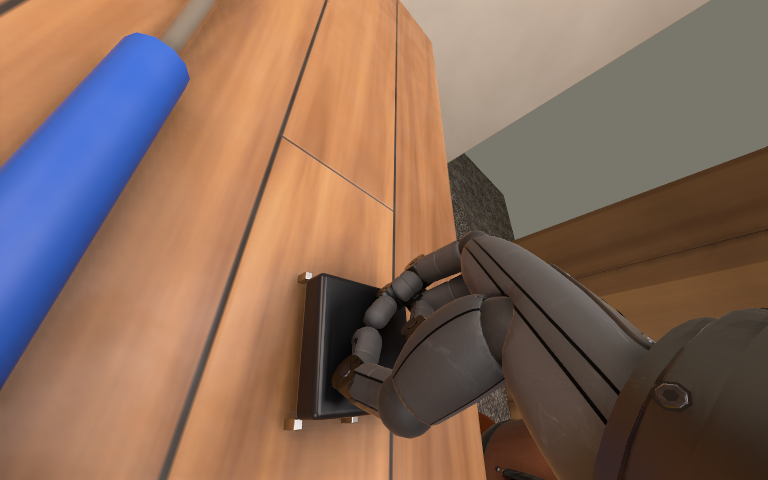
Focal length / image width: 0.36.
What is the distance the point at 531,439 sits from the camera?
458 millimetres

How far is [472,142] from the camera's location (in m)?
1.356

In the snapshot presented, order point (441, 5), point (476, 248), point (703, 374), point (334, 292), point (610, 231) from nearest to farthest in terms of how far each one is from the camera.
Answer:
point (703, 374)
point (476, 248)
point (334, 292)
point (441, 5)
point (610, 231)

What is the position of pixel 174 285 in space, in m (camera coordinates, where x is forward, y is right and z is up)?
(0.109, -0.078, -0.017)

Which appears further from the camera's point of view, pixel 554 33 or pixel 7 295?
pixel 554 33

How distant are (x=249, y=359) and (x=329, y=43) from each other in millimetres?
262

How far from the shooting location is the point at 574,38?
98.9 centimetres

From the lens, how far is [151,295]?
103 mm

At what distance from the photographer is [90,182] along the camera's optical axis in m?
0.085

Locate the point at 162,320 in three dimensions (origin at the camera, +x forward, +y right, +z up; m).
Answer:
(0.102, -0.077, -0.028)

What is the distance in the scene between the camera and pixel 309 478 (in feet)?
0.386

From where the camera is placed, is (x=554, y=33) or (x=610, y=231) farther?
(x=610, y=231)

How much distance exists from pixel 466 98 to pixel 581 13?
0.413 meters

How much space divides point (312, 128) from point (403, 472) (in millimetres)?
209

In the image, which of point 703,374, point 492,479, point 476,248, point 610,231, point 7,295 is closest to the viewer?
point 703,374

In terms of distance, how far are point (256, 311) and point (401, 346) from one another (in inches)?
2.93

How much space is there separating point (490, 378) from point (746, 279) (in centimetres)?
197.7

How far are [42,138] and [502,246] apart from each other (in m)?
0.139

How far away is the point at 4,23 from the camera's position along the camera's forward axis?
0.332 feet

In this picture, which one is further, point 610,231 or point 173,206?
point 610,231

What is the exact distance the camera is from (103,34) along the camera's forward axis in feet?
0.405

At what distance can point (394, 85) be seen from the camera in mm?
330

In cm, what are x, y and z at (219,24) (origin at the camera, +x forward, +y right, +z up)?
(17.3, -9.7, 12.7)
